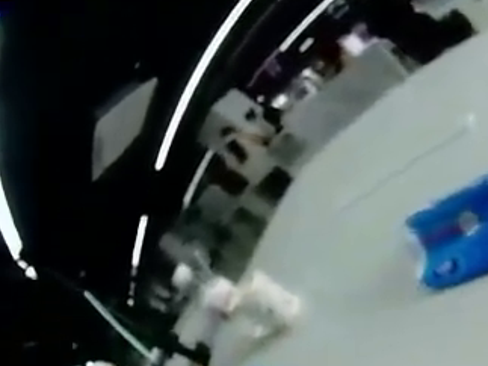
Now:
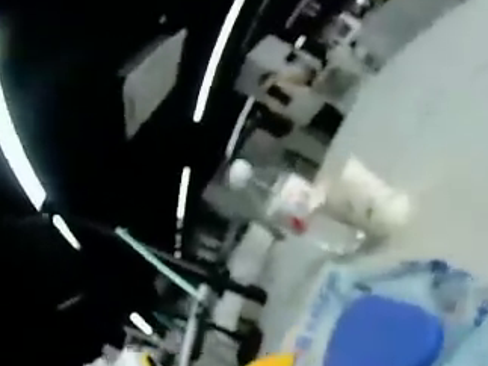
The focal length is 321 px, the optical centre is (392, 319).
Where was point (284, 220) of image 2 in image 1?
[214, 311]
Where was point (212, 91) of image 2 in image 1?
[175, 141]
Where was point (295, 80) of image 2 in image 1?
[253, 139]
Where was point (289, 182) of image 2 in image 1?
[218, 283]
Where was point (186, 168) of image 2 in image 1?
[144, 216]
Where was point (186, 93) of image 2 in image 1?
[151, 140]
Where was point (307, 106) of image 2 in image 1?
[260, 167]
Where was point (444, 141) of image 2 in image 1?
[331, 252]
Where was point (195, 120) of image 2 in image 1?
[157, 168]
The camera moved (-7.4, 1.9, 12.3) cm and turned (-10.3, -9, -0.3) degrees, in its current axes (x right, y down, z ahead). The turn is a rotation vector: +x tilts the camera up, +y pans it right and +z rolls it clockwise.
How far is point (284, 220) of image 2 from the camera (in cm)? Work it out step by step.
Same point in image 1: (214, 311)
Lens distortion: too large to triangulate
Estimated depth ~ 33.0 cm
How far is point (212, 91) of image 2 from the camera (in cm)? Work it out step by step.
Same point in image 1: (175, 141)
Lens distortion: too large to triangulate
Estimated depth ~ 288.9 cm
